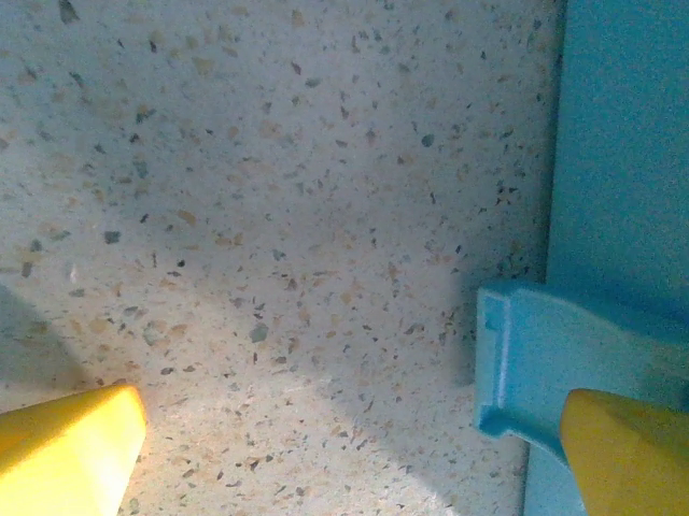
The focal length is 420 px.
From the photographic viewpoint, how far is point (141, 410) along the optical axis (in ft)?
0.309

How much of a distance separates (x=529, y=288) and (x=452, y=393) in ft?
0.141

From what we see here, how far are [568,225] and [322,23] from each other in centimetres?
8.1

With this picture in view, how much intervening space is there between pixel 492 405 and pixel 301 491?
6.2 centimetres

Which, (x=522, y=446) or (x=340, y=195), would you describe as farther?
(x=522, y=446)

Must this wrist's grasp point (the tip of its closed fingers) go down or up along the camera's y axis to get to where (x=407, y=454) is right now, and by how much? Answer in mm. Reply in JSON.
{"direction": "down", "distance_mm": 28}

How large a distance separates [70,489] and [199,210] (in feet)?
0.182

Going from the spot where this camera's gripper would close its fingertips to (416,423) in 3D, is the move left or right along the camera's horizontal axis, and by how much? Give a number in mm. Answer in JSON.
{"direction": "right", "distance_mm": 21}

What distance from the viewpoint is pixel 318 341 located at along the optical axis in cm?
10.8

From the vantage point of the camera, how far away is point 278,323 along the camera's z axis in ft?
0.337

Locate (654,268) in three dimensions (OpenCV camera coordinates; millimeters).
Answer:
(67, 2, 90)

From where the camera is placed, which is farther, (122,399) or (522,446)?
(522,446)

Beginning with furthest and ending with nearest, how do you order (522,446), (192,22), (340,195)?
(522,446)
(340,195)
(192,22)

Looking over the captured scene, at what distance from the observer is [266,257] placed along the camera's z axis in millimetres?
97

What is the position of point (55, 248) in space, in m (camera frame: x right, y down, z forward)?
(-0.056, -0.002, 0.081)

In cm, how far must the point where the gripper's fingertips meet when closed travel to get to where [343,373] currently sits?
2.1

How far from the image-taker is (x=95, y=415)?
0.078 meters

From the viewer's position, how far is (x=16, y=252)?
0.079m

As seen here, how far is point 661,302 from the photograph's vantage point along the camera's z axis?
0.090m

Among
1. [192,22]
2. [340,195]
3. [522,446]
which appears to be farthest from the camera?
[522,446]

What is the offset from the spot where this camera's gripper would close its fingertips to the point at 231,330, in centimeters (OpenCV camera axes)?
(-2.8, -1.7, 0.6)

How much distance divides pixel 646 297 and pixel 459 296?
45 mm

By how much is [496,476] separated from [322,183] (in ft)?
0.423

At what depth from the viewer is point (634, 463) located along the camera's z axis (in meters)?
0.070

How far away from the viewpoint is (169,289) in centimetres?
9.1

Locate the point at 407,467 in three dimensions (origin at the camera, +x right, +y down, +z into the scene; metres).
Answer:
(0.020, 0.068, 0.135)

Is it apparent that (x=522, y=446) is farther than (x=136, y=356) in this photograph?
Yes
